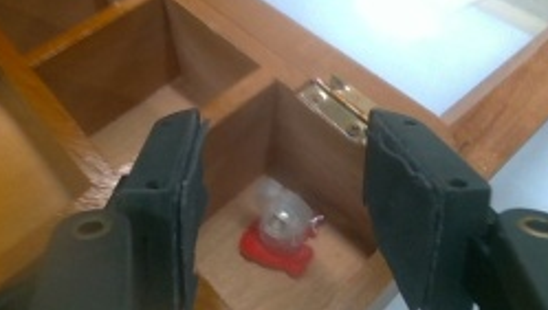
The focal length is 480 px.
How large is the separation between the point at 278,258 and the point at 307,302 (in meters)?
0.02

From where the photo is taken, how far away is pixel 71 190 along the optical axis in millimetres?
180

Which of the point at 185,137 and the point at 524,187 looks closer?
the point at 185,137

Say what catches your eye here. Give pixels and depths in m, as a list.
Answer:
- brass hinge [337, 106]: 0.143 m

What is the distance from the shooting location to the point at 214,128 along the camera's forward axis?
141mm

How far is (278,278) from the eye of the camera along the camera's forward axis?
0.540 feet

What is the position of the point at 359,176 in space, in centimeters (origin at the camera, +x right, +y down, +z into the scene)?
(2.5, 0.6, 14.6)

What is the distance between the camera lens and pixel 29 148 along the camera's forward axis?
19.4cm

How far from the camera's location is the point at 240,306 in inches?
6.27

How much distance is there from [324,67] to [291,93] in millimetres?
16

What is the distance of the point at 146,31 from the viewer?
0.18m

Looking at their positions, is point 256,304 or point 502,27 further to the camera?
point 502,27

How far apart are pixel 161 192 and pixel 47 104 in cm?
9.4

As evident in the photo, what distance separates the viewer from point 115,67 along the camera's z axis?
18.1 centimetres

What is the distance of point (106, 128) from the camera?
199 mm

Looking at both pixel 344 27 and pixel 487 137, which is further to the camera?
pixel 344 27

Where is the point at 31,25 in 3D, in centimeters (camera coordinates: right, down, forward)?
(-11.4, -6.1, 21.3)

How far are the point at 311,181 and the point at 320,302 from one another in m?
0.04
